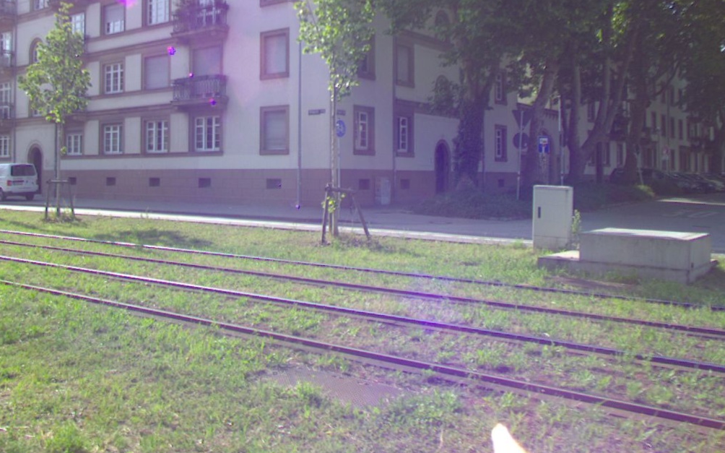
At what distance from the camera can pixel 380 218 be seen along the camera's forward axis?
24941 mm

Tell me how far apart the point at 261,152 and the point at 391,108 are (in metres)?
6.22

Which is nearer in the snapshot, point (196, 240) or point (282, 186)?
point (196, 240)

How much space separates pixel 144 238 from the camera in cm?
1629

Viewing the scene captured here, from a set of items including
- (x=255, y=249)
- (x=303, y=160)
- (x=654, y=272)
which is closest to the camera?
(x=654, y=272)

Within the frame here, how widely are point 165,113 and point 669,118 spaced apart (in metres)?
58.2

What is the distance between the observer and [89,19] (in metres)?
37.2

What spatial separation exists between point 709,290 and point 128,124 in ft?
102

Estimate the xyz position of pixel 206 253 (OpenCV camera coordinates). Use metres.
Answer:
(-2.92, 0.51, 13.26)

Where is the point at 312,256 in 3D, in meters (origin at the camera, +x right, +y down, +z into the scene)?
(-0.93, 0.53, 13.11)

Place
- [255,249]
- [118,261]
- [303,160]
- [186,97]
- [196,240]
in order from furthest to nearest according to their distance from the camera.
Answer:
[186,97] > [303,160] > [196,240] > [255,249] > [118,261]

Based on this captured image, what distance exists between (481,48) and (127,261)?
15.6 metres

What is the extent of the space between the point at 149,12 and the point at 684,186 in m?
34.5

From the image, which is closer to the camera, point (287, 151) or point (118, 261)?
point (118, 261)

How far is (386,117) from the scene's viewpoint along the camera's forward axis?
106ft

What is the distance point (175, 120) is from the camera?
33643mm

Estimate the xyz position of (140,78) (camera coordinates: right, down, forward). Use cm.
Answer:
(-1124, -724, 3493)

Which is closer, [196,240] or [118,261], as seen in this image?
[118,261]

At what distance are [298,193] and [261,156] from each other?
2.74 metres

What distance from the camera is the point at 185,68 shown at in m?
33.0

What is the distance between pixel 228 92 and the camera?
3156 cm

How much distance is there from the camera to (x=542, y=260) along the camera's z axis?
1197cm

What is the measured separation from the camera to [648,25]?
4307 centimetres
